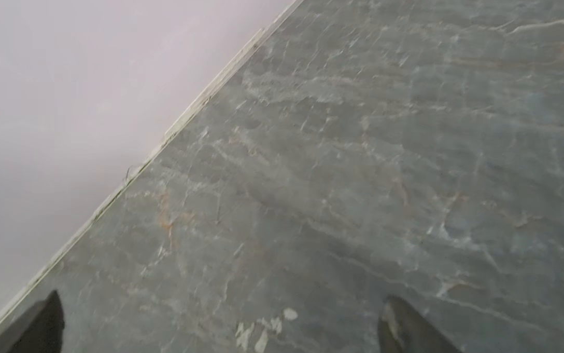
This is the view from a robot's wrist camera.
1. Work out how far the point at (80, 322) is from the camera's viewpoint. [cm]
It's roughly 23 centimeters from the lens.
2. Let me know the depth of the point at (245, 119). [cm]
30 centimeters, roughly.
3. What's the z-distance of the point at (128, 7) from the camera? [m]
It's 0.25 meters away.
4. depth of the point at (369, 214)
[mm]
Close to 240 millimeters.
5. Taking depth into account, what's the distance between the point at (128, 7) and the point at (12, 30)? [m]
0.09 meters or so.
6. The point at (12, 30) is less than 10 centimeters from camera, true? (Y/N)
N
